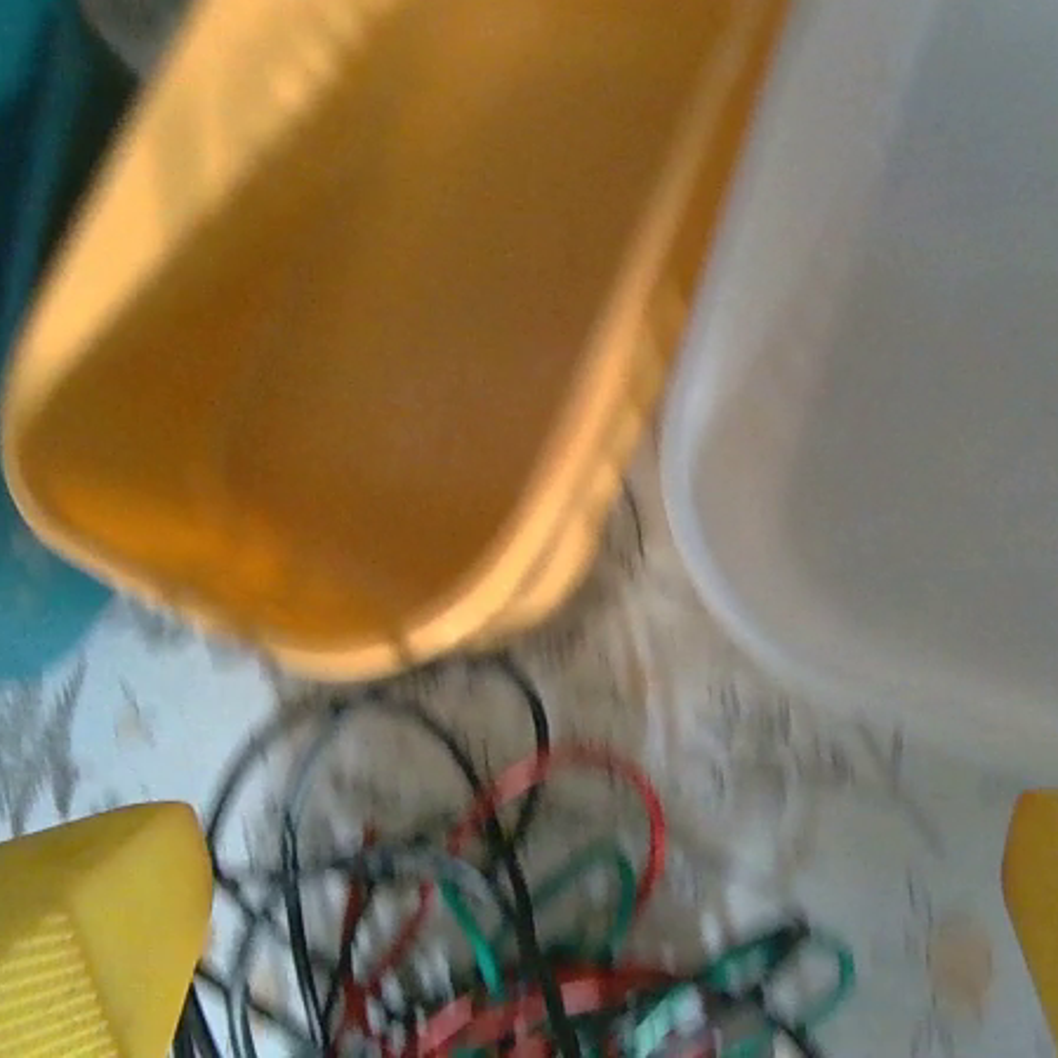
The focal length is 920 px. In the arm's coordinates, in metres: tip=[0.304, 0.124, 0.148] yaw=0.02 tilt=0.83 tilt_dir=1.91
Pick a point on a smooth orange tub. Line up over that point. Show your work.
Smooth orange tub: pixel (378, 234)
Spot straight below the gripper: (788, 826)
Error right in the picture ~ -0.113 m
Error up in the picture ~ 0.179 m
Picture right, in the arm's axes = (cos(yaw), sin(yaw)) = (cos(0.02), sin(0.02)) = (1.000, 0.020)
Picture up, in the arm's axes = (-sin(yaw), cos(yaw)) = (-0.020, 1.000)
Move = error right * picture right + error up * picture up = -0.113 * (1.000, 0.020) + 0.179 * (-0.020, 1.000) = (-0.117, 0.177) m
Target = tip + move = (0.304, 0.124) + (-0.117, 0.177) = (0.187, 0.301) m
Length of the move = sqrt((-0.117)**2 + 0.177**2) = 0.212 m
Lined up already (within 0.02 m)? 0.212 >= 0.02, so no
